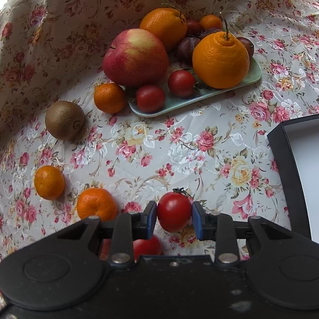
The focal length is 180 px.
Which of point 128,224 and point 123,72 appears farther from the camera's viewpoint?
point 123,72

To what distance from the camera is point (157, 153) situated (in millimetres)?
205

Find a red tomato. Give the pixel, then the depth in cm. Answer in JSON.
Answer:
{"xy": [174, 212], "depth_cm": 13.2}

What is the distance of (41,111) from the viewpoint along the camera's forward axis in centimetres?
25.8

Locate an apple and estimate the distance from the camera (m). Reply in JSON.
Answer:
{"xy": [134, 56], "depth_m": 0.166}

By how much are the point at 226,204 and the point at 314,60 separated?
0.31m

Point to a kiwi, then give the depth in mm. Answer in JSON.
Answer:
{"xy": [65, 119], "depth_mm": 197}

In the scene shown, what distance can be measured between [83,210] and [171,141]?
122mm

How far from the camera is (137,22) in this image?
0.22m

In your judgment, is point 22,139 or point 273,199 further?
point 22,139

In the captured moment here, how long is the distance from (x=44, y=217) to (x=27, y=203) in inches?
1.70

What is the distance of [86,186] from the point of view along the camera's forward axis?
0.21m

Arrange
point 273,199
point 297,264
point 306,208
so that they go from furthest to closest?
point 273,199, point 306,208, point 297,264

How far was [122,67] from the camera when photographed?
0.17 m

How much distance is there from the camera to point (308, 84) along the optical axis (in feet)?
0.63

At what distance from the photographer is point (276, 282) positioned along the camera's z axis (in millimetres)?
37

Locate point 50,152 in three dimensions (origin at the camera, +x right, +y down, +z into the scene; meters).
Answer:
(-0.158, -0.011, 0.230)

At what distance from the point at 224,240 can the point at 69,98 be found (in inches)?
11.05

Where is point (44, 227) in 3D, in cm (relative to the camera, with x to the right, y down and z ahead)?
(-16.2, 9.3, 20.6)

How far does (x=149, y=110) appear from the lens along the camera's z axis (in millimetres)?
205

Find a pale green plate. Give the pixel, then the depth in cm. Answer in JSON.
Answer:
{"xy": [253, 73], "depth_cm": 21.0}
